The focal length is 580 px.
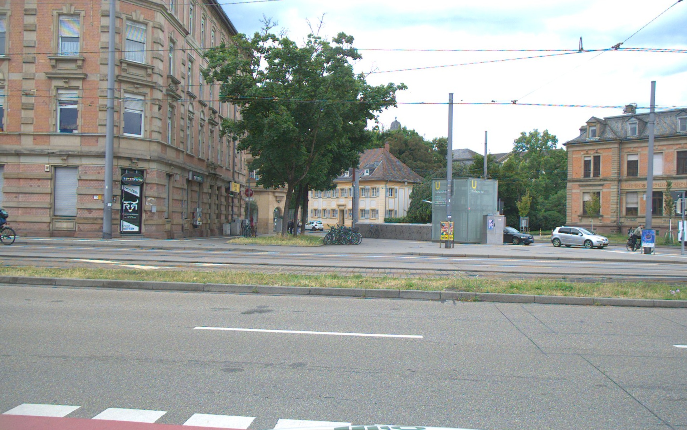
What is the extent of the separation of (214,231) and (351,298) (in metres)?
33.6

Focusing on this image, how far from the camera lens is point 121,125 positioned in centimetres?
2874

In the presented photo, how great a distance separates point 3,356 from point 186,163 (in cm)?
3049

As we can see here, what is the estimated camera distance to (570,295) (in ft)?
32.6

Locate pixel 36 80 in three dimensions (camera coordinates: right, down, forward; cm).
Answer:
(-1543, -617, 2853)

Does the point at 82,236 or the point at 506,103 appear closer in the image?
the point at 506,103

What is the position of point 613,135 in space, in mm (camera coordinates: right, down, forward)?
(30940, -8477, 67519)

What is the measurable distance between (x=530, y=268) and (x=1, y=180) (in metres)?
25.7

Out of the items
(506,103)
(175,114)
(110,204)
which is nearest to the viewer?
(506,103)

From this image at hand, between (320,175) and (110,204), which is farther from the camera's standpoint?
(320,175)

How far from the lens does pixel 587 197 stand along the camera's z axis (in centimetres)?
6944

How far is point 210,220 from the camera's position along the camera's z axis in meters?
40.5

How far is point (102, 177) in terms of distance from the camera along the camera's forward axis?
2835 centimetres

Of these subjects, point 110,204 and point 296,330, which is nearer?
point 296,330

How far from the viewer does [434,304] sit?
9446mm

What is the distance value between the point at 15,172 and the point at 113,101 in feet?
20.3

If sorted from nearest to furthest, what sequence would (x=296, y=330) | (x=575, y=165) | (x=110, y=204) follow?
(x=296, y=330)
(x=110, y=204)
(x=575, y=165)

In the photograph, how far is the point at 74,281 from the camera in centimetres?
1110

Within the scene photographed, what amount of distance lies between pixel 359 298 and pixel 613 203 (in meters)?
64.5

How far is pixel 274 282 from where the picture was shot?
1117 centimetres

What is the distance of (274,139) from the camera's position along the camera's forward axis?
29.6 metres

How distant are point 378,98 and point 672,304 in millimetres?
22445

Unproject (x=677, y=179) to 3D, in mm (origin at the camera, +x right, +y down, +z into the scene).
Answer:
(35634, -3332, 62754)
